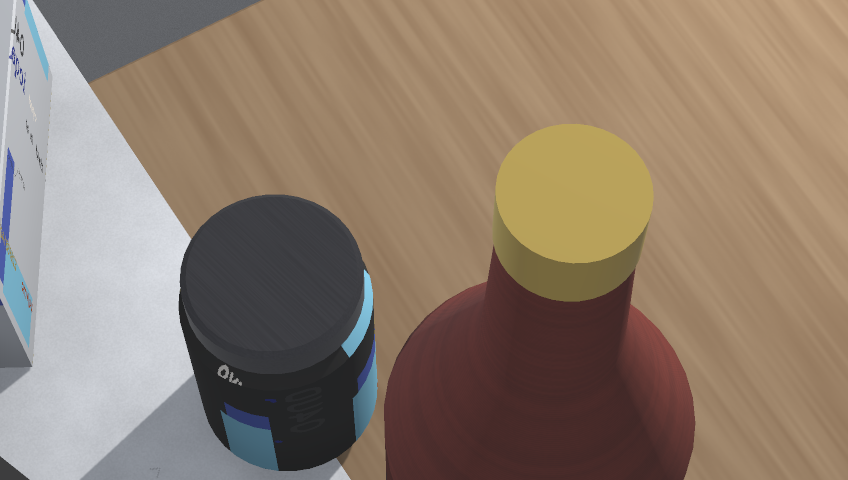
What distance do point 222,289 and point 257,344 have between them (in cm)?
2.1

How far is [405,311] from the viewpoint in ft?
2.23

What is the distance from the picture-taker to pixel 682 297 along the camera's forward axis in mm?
682

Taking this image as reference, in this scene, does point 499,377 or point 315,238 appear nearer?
point 499,377

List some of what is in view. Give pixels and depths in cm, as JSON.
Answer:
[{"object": "jar", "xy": [280, 331], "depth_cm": 56.5}]

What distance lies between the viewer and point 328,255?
57.6 centimetres

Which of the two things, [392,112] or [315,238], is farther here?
[392,112]

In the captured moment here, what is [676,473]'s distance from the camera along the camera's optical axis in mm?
449

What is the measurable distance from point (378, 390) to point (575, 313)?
0.30m

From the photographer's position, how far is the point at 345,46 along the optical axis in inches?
28.70

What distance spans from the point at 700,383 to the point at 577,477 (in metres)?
0.25

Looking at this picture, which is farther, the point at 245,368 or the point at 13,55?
the point at 13,55

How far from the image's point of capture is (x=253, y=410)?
0.59m

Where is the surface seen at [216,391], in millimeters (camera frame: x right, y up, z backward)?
(-66, -48, -597)

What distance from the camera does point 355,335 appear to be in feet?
1.92

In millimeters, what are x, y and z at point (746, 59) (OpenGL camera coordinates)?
(124, 70, -727)

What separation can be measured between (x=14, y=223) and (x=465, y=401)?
0.27 meters

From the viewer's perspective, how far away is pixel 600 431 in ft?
1.37
